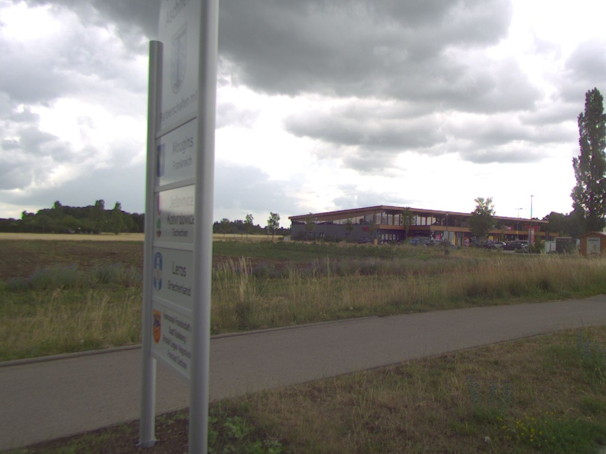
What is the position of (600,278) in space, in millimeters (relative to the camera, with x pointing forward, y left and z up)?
(13687, -9138, -1526)

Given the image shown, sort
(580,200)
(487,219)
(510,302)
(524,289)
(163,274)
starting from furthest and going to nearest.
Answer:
(487,219)
(580,200)
(163,274)
(524,289)
(510,302)

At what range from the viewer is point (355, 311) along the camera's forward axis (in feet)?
28.8

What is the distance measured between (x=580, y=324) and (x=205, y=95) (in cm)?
738

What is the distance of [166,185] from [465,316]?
22.3ft

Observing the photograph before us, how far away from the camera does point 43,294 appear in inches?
536

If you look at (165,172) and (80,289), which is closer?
(165,172)

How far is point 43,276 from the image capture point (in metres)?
15.3

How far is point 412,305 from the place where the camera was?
9.34m

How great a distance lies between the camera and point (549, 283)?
12360 millimetres

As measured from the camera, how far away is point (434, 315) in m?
8.56

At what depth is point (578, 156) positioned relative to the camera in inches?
1911

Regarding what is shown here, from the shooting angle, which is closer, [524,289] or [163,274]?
[524,289]

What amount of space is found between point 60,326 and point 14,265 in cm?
2020

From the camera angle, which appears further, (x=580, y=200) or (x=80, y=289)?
(x=580, y=200)

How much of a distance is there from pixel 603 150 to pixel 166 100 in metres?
55.8

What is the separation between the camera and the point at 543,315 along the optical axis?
840 centimetres

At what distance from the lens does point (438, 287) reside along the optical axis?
34.4 ft

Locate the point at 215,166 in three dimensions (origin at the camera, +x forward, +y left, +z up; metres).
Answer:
(2.38, 0.43, 0.29)

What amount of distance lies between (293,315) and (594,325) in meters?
4.94

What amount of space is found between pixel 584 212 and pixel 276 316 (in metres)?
50.7

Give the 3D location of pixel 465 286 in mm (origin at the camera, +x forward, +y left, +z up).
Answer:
(10941, -3902, -1377)

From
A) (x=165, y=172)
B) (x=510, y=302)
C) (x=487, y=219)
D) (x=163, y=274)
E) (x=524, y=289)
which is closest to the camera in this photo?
(x=165, y=172)
